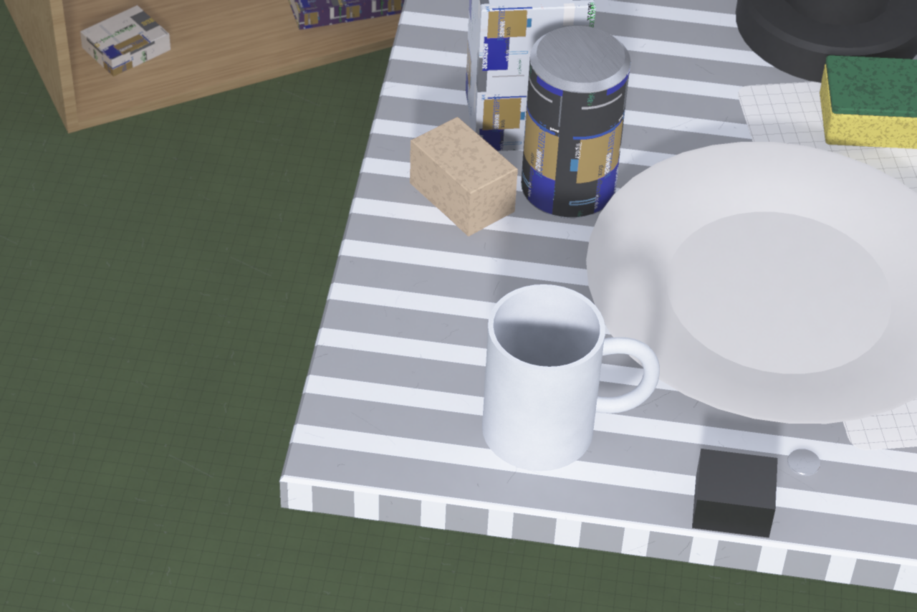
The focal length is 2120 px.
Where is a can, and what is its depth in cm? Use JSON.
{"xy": [574, 121], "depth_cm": 138.3}
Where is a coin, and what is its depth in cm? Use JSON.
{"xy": [804, 462], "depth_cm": 130.8}
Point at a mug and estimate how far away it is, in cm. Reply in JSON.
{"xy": [556, 398], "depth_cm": 125.0}
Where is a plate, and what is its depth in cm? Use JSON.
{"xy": [766, 280], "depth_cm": 141.2}
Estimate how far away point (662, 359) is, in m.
1.345
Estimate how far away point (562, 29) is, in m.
1.400
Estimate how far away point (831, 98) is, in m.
1.494
